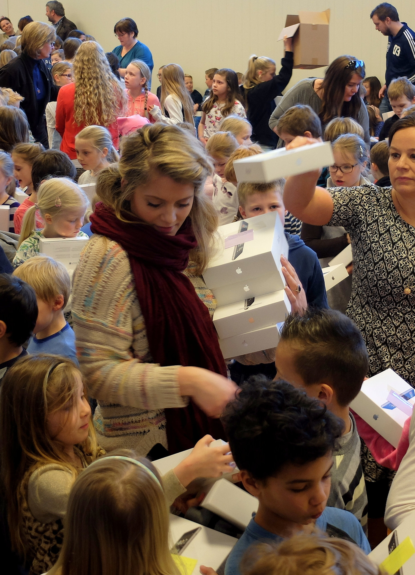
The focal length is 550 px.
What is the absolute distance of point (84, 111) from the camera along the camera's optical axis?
4.73 m

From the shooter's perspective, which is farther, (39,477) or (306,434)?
(39,477)

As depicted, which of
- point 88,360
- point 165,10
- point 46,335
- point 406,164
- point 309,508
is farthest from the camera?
point 165,10

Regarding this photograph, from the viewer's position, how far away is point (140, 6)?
444 inches

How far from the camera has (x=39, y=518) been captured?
150 cm

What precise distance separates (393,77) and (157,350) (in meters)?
6.23

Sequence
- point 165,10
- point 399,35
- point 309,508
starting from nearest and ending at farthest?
point 309,508
point 399,35
point 165,10

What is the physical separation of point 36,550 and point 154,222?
0.95m

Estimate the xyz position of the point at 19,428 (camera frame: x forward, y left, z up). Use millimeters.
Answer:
(1548, 524, -394)

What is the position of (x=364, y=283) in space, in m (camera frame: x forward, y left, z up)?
(2.08, -0.59, 0.01)

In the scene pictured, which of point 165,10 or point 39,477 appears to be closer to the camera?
point 39,477

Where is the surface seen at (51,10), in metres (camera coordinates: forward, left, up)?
(10.76, 3.03, 5.38)

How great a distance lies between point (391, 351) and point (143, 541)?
1.27 m

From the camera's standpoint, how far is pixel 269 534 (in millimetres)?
1217

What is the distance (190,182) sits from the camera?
4.84ft

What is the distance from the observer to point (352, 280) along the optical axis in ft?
7.39

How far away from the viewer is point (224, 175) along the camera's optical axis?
3898 millimetres

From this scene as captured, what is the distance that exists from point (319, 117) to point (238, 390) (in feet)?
11.1

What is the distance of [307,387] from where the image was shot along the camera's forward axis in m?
1.59

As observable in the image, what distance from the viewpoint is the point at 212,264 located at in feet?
5.85

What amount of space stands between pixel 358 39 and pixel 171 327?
29.1 ft

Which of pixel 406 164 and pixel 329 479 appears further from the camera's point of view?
pixel 406 164

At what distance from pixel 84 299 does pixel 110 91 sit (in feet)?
12.3
